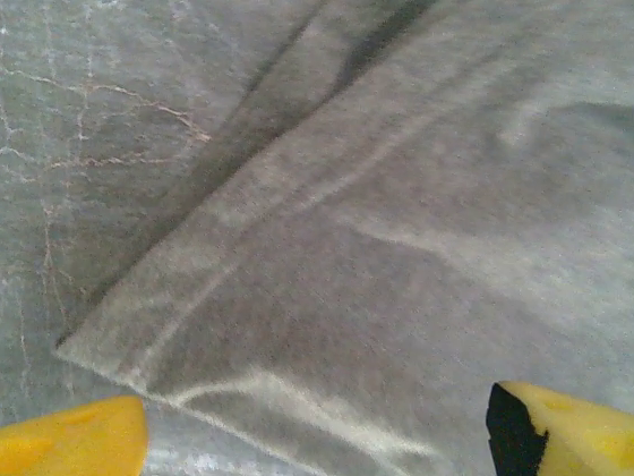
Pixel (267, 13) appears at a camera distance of 12 centimetres.
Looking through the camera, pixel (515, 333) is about 18 centimetres away.
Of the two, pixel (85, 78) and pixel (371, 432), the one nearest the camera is pixel (85, 78).
